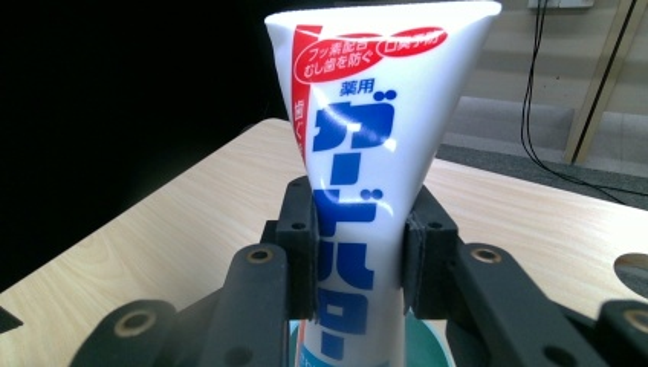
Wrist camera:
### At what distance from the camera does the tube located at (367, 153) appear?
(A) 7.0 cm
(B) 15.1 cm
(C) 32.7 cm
A

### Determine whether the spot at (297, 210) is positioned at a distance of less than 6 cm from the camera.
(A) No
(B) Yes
A

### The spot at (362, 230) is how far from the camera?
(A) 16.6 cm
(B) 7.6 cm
B

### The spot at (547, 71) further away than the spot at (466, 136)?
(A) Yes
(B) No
B

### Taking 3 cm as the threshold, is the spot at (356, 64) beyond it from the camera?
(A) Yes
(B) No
A

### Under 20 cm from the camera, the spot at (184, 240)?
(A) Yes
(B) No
B

